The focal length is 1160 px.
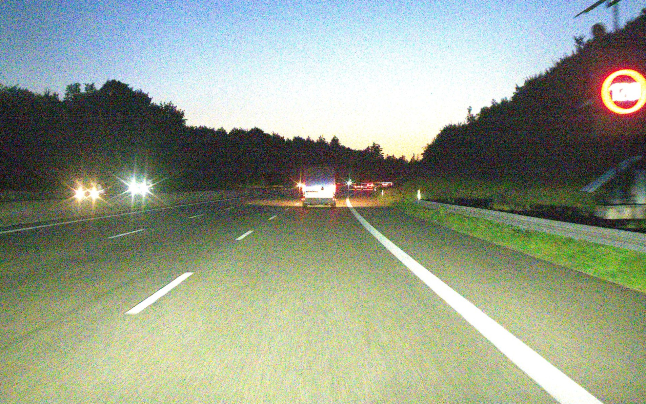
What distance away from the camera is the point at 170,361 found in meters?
9.89

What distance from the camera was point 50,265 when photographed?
68.0 feet

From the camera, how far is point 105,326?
12.2 metres

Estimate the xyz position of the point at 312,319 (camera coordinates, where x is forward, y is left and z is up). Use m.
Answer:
(13.00, 0.12, -1.31)

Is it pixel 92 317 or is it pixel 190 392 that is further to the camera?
pixel 92 317

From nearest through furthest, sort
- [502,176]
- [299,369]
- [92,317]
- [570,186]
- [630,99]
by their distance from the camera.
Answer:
[299,369] → [92,317] → [630,99] → [570,186] → [502,176]

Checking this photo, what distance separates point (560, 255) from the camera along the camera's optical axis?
23567 mm

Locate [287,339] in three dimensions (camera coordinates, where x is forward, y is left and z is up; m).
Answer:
(11.39, 0.34, -1.33)

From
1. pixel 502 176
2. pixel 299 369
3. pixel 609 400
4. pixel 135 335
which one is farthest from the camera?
pixel 502 176

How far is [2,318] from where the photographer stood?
12.9 metres

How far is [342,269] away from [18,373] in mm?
11789

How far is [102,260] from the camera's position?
73.8ft

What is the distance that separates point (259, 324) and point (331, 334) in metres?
1.09

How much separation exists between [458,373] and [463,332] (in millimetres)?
2835

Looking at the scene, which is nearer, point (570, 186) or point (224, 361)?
point (224, 361)

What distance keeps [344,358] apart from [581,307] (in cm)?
552

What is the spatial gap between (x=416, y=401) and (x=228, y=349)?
296 cm

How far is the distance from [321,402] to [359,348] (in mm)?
2683

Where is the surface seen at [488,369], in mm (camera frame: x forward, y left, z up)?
(9667, -1377, -1383)

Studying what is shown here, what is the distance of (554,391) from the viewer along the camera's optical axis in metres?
8.65

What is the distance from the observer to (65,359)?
986 cm

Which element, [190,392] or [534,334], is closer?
[190,392]

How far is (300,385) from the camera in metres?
8.81
